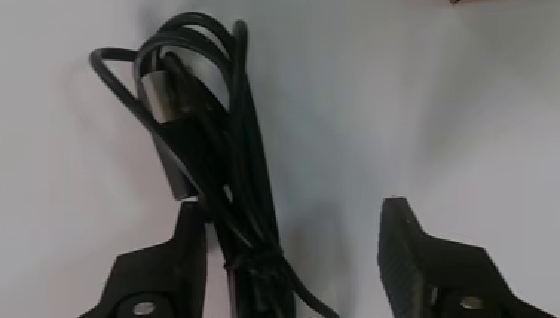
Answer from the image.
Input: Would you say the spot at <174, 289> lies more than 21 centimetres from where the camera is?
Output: no
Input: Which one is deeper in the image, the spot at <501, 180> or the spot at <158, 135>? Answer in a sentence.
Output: It's the spot at <501, 180>.
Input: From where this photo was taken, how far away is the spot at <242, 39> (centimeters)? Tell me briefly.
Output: Maybe 16.9 centimetres.
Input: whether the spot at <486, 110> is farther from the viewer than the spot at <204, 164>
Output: yes
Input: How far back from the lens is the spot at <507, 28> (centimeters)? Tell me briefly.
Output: 21.0 centimetres, roughly.
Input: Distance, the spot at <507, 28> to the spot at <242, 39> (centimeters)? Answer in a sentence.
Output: It's about 9.1 centimetres.
